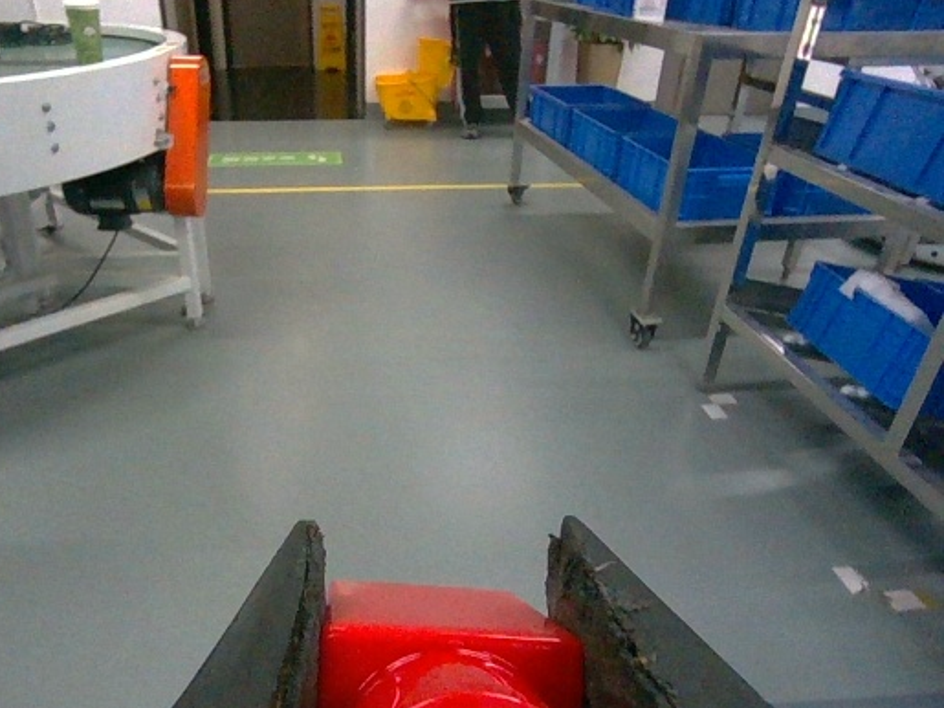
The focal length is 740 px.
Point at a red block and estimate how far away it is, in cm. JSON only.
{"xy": [450, 707], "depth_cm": 7.1}
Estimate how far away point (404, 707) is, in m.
0.072
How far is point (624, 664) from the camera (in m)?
0.074
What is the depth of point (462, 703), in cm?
7.2
